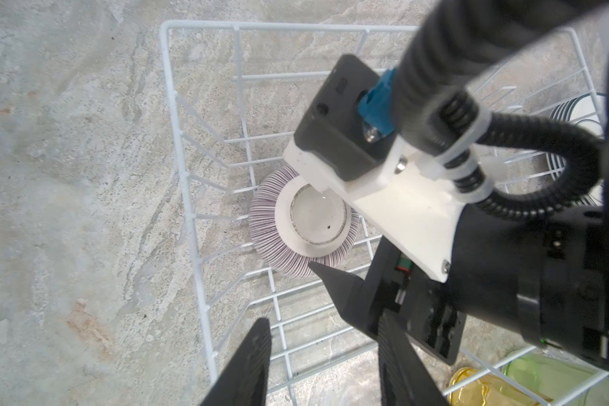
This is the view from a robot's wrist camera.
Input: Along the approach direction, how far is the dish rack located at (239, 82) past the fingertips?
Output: 7 inches
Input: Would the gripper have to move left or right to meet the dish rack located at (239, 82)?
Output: Left
